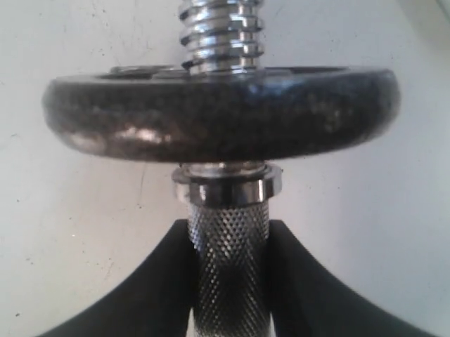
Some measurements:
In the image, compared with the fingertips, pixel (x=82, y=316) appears lower.
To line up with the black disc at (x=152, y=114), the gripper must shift left.
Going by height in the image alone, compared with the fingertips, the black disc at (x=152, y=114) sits higher.
